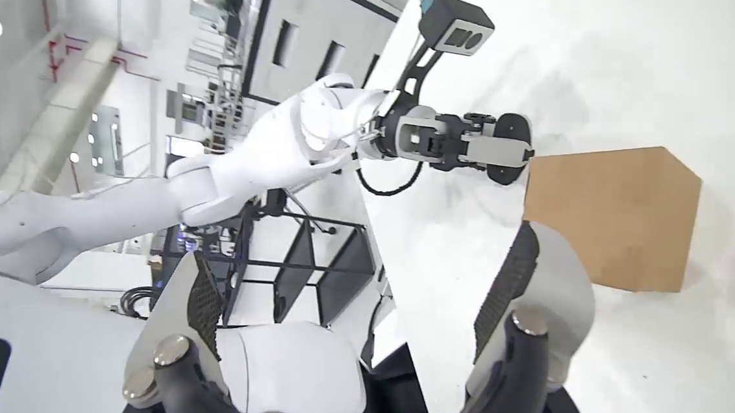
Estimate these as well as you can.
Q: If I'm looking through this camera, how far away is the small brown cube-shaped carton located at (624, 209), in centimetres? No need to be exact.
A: 17 centimetres.
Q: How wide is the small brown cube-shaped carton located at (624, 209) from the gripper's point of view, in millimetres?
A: 110 millimetres.
